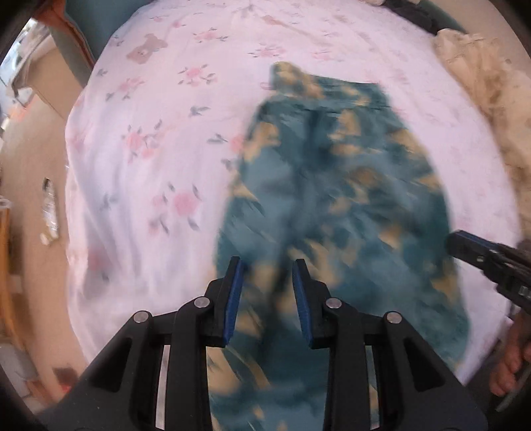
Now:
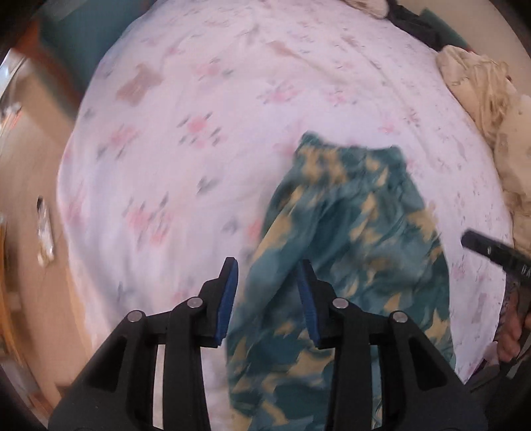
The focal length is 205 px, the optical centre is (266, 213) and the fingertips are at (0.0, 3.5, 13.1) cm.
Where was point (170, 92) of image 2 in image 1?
[172, 52]
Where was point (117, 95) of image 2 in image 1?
[126, 57]
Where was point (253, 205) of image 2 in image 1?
[238, 122]
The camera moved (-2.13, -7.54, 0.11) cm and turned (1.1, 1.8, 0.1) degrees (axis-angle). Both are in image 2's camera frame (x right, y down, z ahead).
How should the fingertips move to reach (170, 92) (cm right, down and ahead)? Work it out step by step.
Same point in image 1: (172, 52)
Lens distortion: too large to triangulate
Depth ≈ 19.6 cm
Right of the camera ≈ -11.6 cm
Down from the camera ≈ -14.7 cm
Offset = (right, down, depth) - fingertips = (-11.6, -14.7, 19.6) - (0.0, 3.5, 13.1) = (-11.6, -18.2, 6.5) cm
Between the fingers? no
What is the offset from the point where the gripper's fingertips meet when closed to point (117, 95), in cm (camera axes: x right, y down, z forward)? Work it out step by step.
Same point in image 1: (126, 57)
Lens distortion: too large to triangulate
Depth ≈ 17.3 cm
Right of the camera ≈ -18.8 cm
Down from the camera ≈ -14.9 cm
Offset = (right, down, depth) - fingertips = (-18.8, -14.9, 17.3) - (0.0, 3.5, 13.1) = (-18.8, -18.4, 4.2) cm
Between the fingers? no
